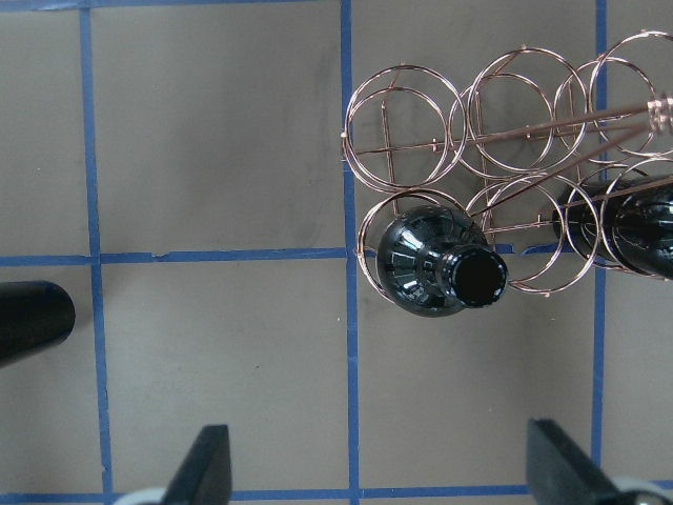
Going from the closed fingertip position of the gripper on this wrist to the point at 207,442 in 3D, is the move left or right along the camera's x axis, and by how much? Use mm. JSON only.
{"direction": "left", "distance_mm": 47}

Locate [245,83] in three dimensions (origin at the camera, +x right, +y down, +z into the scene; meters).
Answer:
(-0.091, -0.155, 0.454)

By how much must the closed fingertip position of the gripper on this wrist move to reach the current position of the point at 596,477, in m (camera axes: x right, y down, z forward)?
(0.048, -0.007, -0.048)

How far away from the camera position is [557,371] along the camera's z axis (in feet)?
1.55

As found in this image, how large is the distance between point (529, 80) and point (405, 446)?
1.196 feet

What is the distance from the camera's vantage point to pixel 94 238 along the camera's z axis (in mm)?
464

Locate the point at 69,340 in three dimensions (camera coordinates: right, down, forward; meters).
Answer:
(-0.265, 0.089, 0.471)

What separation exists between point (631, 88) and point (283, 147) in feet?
1.08

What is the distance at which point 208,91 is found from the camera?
0.45 metres

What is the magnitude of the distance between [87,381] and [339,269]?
26.9cm

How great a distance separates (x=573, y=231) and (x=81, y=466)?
516 mm

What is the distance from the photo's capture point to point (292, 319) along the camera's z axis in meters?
0.47

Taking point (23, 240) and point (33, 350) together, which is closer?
point (33, 350)

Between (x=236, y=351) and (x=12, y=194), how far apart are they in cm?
26.1

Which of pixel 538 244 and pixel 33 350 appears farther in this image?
pixel 538 244

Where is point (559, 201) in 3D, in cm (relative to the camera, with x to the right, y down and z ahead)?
(20.2, -4.5, 45.2)

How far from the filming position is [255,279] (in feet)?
1.53

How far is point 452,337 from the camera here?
0.47 metres

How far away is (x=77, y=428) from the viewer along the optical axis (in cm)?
47.7

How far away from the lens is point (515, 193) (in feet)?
1.51

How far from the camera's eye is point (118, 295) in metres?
0.47

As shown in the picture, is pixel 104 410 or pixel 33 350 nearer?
pixel 33 350

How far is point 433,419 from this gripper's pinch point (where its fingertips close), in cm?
34.2

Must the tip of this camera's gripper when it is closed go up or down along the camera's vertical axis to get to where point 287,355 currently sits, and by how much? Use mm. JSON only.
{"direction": "down", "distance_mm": 43}

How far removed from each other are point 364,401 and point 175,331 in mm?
196
